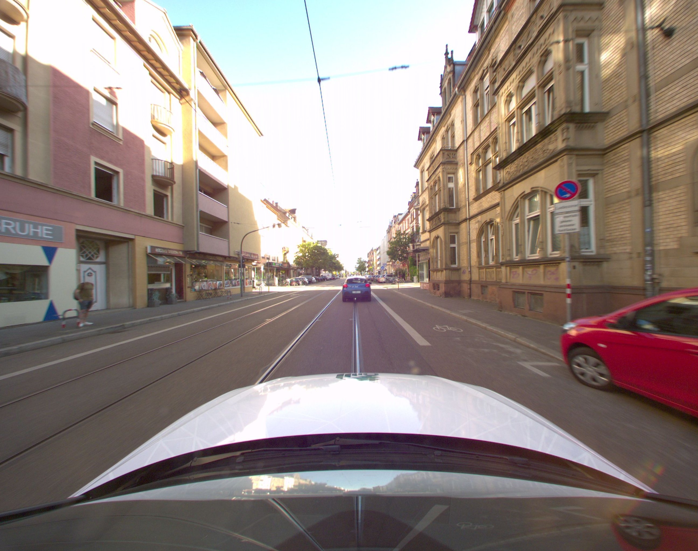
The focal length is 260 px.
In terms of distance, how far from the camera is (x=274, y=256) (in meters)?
56.8

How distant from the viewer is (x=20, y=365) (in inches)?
203

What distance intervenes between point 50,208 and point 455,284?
1891cm

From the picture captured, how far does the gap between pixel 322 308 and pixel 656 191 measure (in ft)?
35.9

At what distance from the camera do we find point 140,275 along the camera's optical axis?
1356 cm

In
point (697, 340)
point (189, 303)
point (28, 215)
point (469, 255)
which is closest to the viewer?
point (697, 340)

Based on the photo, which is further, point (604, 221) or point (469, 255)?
point (469, 255)

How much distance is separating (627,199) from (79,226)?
18312mm

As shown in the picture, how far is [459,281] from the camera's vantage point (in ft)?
53.1

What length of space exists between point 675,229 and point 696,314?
4.52 m

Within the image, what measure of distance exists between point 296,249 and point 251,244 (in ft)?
171

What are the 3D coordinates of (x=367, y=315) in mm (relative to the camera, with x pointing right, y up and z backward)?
(535, -1573, -10067)

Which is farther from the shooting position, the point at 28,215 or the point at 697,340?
the point at 28,215

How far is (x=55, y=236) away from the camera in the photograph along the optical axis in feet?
32.0

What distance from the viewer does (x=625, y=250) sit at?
640 cm

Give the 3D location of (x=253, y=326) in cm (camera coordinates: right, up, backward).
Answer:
(-319, -165, -833)

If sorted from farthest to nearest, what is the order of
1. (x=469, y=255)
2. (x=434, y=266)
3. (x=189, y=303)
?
(x=434, y=266) → (x=189, y=303) → (x=469, y=255)

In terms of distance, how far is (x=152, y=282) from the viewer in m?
15.7

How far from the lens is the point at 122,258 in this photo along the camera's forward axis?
13.0 m

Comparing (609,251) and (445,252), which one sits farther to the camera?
(445,252)

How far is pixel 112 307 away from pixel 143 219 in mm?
4661

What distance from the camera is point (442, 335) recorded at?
6620mm

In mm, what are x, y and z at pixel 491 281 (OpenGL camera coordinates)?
(6762, -343, -12875)
